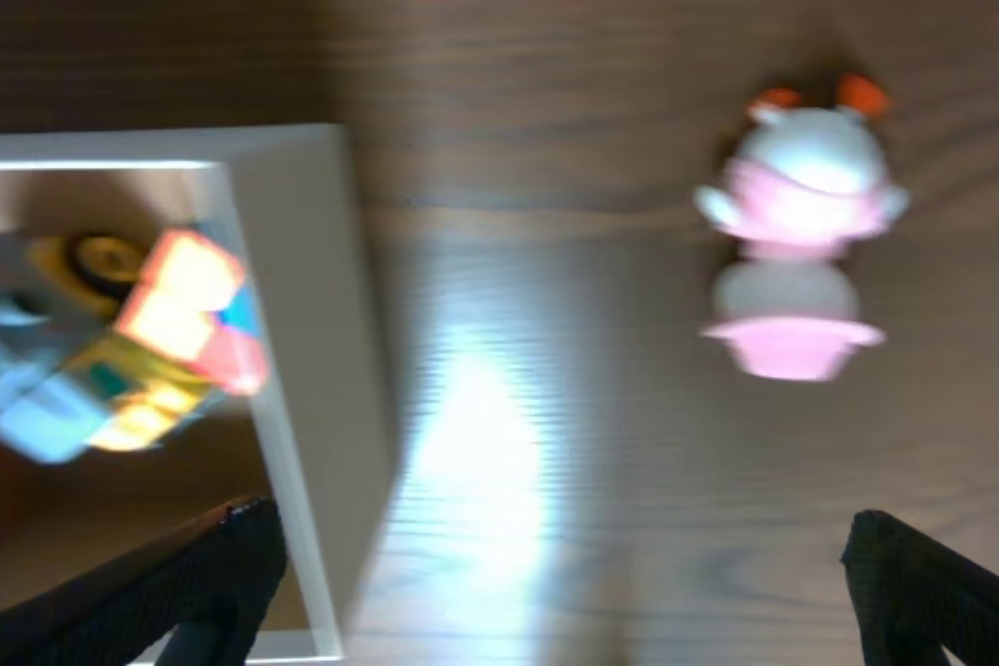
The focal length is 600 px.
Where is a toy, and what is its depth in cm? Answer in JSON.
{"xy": [813, 200], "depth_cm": 21.7}
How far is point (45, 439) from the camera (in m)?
0.223
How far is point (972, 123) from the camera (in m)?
0.247
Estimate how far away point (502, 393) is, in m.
0.298
